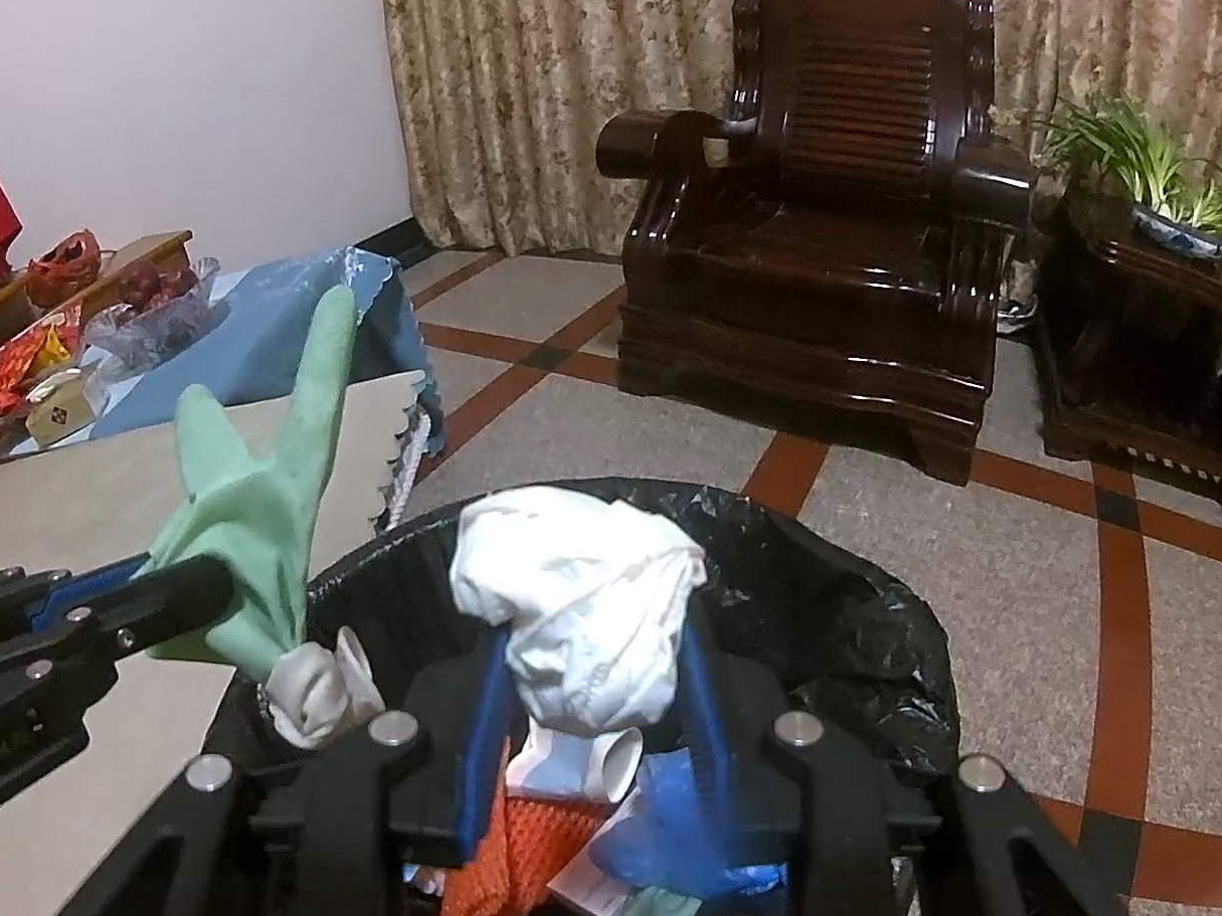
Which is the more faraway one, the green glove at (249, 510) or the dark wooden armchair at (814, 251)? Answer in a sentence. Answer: Comparing the green glove at (249, 510) with the dark wooden armchair at (814, 251), the object at greater depth is the dark wooden armchair.
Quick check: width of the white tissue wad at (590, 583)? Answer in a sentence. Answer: A grasp on the white tissue wad at (590, 583) requires a jaw opening of about 4.2 centimeters.
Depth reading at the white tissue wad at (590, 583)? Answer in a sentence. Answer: The white tissue wad at (590, 583) has a depth from the camera of 9.9 centimeters.
